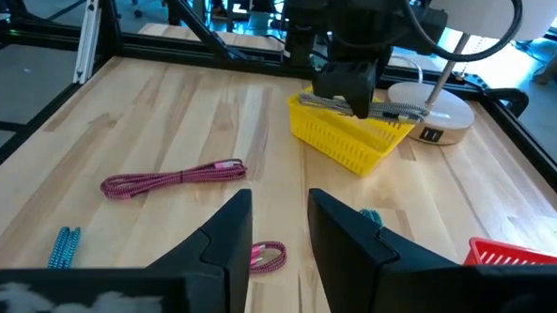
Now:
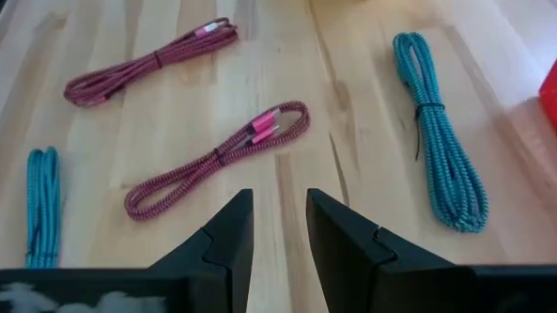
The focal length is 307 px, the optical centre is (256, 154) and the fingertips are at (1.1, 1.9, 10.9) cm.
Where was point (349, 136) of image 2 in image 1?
[313, 280]
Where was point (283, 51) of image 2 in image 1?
[277, 195]
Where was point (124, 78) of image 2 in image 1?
[151, 185]
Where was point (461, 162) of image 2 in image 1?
out of view
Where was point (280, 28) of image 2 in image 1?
[278, 178]
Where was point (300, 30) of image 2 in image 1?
[293, 183]
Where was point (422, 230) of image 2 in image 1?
out of view
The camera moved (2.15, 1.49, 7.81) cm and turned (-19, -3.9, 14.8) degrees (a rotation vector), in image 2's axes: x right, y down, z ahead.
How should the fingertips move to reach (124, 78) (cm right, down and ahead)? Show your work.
In image 1: (151, 185)
Lens distortion: small
Without the rotation = (151, 185) rotated by (19, 3.9, -14.8) degrees = (171, 107)
Disparity in x = 171 − 124 = 47 px
Pixels from centre = 171 − 256 = -85 px
Depth = (focal length × move right − pixels from centre × move ahead) ÷ disparity = (307 × 2.15 − (-85) × 7.81) ÷ 47 = (660.05 − (-663.85)) ÷ 47 = 1323.9 ÷ 47 = 28.2 cm
Right of the camera = (x − centre x) × depth ÷ focal length = (124 − 256) × 28.2 ÷ 307 = -12.1 cm
Down from the camera = (y − centre y) × depth ÷ focal length = (78 − 154) × 28.2 ÷ 307 = -7.0 cm
Offset = (right, down, depth) − fingertips = (-12.1, -7.0, 28.2) − (1.1, 1.9, 10.9) = (-13.2, -8.9, 17.3) cm
Between the fingers? no
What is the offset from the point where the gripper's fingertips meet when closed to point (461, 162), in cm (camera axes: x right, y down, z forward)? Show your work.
In image 1: out of view, so can't triangulate
Estimated depth ≈ 19.7 cm
Right of the camera = (x − centre x) × depth ÷ focal length = (461 − 256) × 19.7 ÷ 307 = 13.2 cm
Down from the camera = (y − centre y) × depth ÷ focal length = (162 − 154) × 19.7 ÷ 307 = 0.5 cm
Offset = (right, down, depth) − fingertips = (13.2, 0.5, 19.7) − (1.1, 1.9, 10.9) = (12.1, -1.4, 8.8) cm
Between the fingers? no
